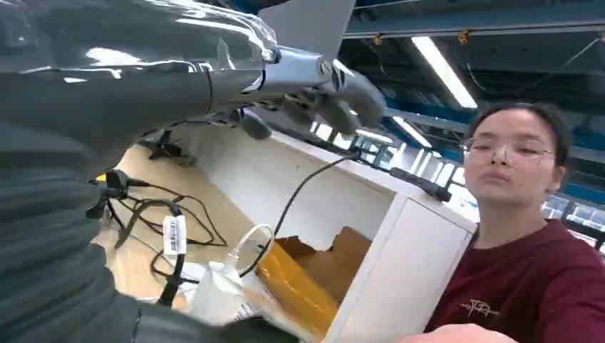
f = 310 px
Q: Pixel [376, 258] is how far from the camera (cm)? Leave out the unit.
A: 37.2
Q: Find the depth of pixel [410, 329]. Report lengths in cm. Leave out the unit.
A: 44.3
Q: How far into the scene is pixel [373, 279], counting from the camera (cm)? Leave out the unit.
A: 37.2
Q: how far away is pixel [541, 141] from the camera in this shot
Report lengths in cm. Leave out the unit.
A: 52.3
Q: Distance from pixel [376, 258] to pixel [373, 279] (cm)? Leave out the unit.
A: 2.6
